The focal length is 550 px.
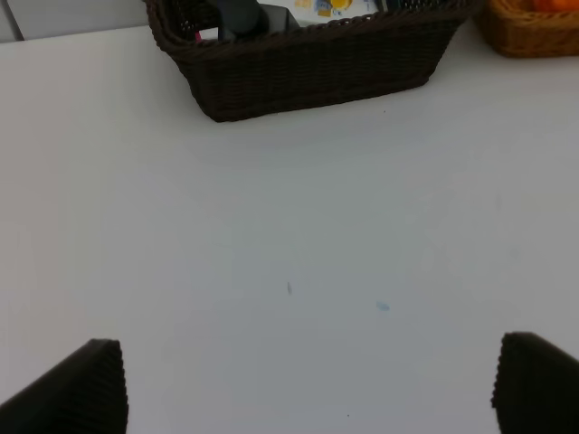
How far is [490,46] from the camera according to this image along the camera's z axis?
1.974 ft

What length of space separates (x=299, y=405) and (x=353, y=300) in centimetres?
8.9

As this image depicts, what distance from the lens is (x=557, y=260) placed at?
0.44 m

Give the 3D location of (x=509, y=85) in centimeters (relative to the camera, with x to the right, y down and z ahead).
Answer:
(22.0, -13.8, 56.6)

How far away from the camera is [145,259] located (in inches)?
17.28

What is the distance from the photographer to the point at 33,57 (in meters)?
0.59

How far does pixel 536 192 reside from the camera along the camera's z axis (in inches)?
19.02

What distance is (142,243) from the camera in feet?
1.47

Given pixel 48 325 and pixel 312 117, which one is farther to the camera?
pixel 312 117

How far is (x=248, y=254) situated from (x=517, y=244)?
0.22 m

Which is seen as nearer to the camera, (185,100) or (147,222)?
(147,222)

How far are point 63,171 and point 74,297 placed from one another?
0.13 meters

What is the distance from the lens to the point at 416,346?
396 millimetres

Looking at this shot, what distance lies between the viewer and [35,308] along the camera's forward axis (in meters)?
0.41

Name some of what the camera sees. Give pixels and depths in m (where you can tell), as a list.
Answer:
- white blue-capped bottle (330, 8)
- white pink-tipped marker (206, 34)
- light orange-tan basket (528, 33): 0.535 m
- dark flat case (240, 15): 0.468 m
- dark brown basket (308, 69): 0.491 m

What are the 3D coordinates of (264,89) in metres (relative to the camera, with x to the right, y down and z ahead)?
(-0.028, -0.120, 0.501)

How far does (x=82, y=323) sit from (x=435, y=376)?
0.841ft

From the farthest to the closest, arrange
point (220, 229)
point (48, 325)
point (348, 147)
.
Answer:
point (348, 147), point (220, 229), point (48, 325)
